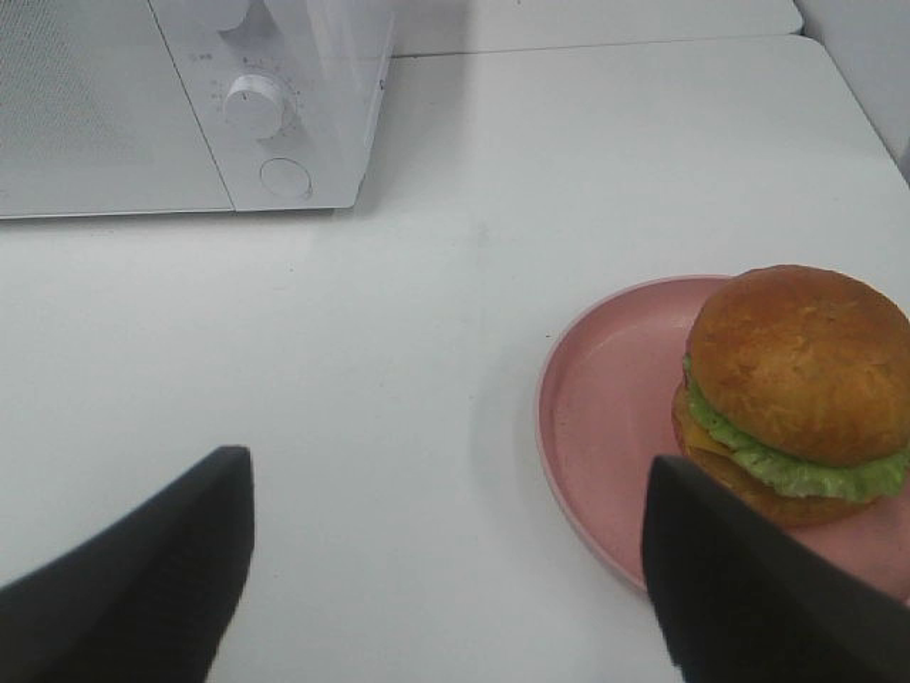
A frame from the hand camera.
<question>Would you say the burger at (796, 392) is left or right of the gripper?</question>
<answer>To center on the burger at (796, 392), the arm must translate right.</answer>
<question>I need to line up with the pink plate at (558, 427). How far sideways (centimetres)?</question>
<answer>Measured left/right from the fingertips, the pink plate at (558, 427) sits 6 centimetres to the right.</answer>
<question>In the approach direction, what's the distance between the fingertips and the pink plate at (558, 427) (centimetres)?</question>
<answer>In the gripper's forward direction, the gap from the tips to the pink plate at (558, 427) measures 24 centimetres.</answer>
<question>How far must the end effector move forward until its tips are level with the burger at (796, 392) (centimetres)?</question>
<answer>The remaining forward travel before the fingers are even with the burger at (796, 392) is 16 centimetres.</answer>
